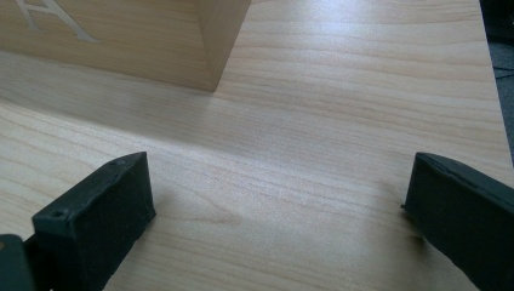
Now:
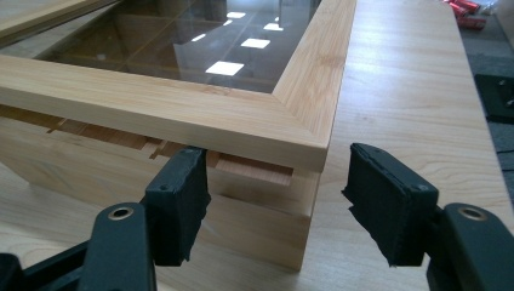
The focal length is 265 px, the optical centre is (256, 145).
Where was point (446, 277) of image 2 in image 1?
on the gripper
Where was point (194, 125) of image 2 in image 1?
out of view
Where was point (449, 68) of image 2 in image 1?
out of view
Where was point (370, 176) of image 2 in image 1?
on the gripper
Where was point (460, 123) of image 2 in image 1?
out of view
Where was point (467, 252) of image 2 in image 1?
on the gripper
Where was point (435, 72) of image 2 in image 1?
out of view
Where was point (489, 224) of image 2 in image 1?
on the gripper
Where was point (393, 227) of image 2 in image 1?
on the gripper
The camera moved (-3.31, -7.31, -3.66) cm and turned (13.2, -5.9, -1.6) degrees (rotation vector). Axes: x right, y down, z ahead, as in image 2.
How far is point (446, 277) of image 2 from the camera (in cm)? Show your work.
Same point in image 1: it moves with the camera, so can't triangulate
Estimated depth ≈ 6.3 cm
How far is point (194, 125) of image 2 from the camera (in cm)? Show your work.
Same point in image 1: out of view, so can't triangulate
Estimated depth ≈ 8.3 cm
